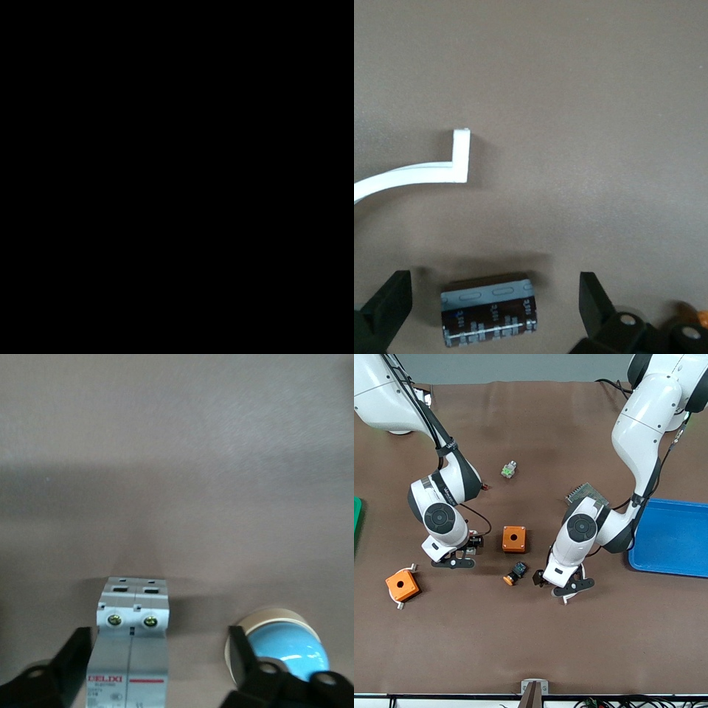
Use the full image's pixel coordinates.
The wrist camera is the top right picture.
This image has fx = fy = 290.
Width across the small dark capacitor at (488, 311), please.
2.9 cm.
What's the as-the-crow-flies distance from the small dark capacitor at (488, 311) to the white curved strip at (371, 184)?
8.0 cm.
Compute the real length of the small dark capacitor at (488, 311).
4.5 cm.
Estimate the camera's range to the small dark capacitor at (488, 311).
13.5 cm.
